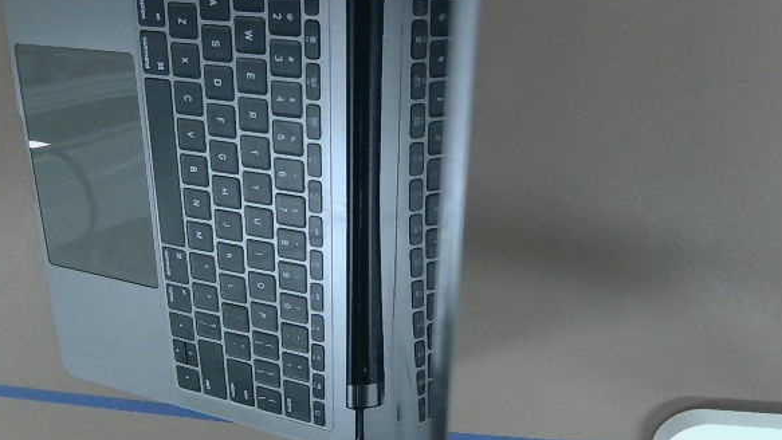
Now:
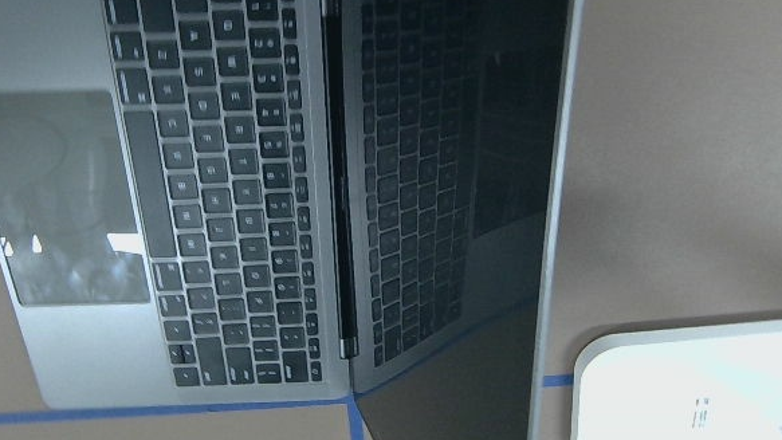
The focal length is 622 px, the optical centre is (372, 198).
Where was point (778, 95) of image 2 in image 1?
out of view
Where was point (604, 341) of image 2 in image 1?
[691, 415]
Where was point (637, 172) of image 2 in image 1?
[752, 225]
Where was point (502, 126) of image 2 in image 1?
moved
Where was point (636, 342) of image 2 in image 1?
[730, 421]
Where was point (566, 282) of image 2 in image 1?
[656, 340]
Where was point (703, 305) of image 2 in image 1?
out of view
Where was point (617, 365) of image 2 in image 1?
out of view
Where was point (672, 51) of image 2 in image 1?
out of view
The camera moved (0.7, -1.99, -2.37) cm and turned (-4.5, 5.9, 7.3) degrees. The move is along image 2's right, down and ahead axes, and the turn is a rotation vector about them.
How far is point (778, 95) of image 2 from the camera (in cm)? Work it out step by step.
Match in image 1: out of view, so can't triangulate
Depth by eye ≈ 35.4 cm
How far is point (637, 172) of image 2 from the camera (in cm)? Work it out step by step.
Match in image 1: (752, 225)
Lens distortion: small
With the camera's turn undone = (752, 225) rotated by (4.5, -5.9, -7.3) degrees = (667, 134)
Shift in y = 134 − 172 = -38 px
Pixels from centre = 134 − 198 = -64 px
Depth = (focal length × move down − pixels from centre × move ahead) ÷ shift = (622 × (-1.99) − (-64) × (-2.37)) ÷ (-38) = (-1237.78 − 151.68) ÷ (-38) = -1389.46 ÷ (-38) = 36.6 cm
